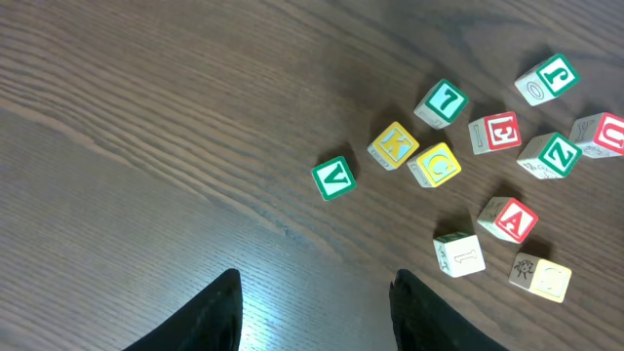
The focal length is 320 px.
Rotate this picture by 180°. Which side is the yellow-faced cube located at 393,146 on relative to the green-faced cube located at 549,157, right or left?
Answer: right
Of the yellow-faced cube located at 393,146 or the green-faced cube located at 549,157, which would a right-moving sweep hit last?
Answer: the green-faced cube
